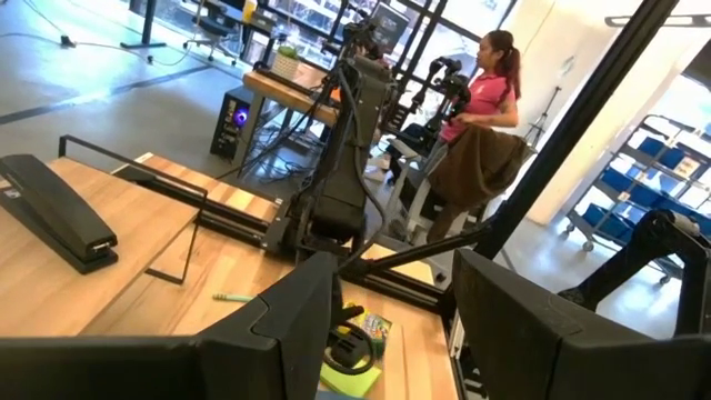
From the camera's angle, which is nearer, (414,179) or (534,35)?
(414,179)

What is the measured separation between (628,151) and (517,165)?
3162 millimetres

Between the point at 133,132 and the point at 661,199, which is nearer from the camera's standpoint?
the point at 133,132

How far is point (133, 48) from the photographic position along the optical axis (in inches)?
147.80

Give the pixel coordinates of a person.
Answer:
(488, 100)

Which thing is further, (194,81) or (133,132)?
(194,81)

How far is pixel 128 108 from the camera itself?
2773 millimetres

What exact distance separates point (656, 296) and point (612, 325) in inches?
202.43

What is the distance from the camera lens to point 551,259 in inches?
150.88

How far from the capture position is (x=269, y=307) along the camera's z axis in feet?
0.227

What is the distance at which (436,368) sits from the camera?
680mm

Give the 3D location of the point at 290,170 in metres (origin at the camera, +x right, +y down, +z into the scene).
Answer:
(-0.530, -0.257, 2.788)

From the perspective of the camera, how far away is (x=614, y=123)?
3934mm

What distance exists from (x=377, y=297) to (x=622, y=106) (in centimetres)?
433.8

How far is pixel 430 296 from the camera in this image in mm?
848

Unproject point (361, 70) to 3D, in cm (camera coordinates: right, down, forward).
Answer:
(0.4, -20.8, 56.0)

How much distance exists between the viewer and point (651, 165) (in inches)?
151.57

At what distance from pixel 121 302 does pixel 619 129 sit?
4800mm
